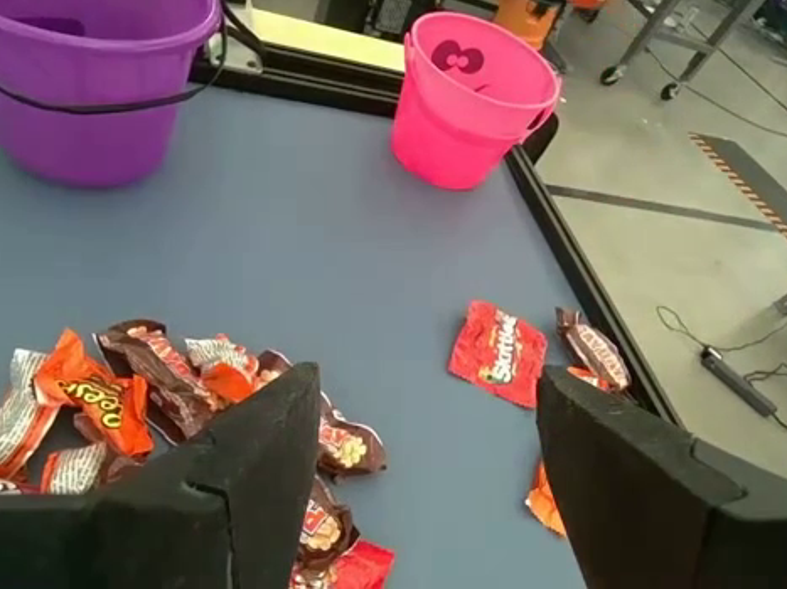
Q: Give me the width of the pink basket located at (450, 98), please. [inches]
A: 4.8 inches
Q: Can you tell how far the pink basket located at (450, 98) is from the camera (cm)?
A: 46.3 centimeters
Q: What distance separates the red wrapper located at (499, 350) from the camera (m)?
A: 0.419 meters
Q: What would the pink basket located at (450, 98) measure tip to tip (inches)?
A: 6.8 inches
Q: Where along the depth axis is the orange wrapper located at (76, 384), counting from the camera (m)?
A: 0.268 meters
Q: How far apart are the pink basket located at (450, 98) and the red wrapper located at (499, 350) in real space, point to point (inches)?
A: 8.5 inches
